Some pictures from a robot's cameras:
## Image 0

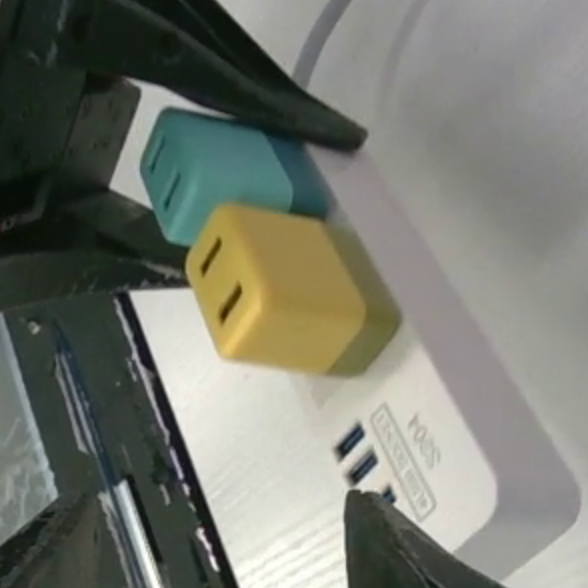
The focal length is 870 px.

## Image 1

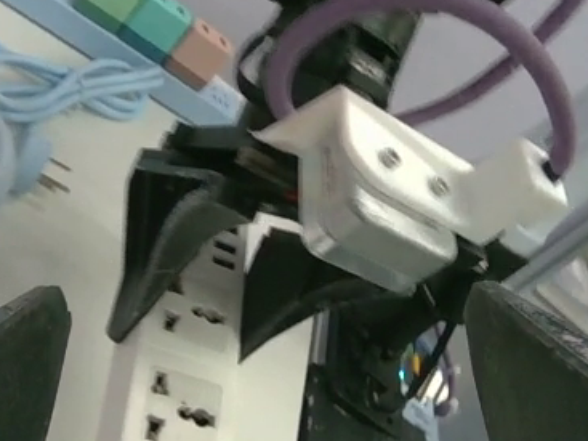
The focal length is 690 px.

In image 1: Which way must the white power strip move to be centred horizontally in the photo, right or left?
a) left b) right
b) right
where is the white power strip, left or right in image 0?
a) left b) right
b) right
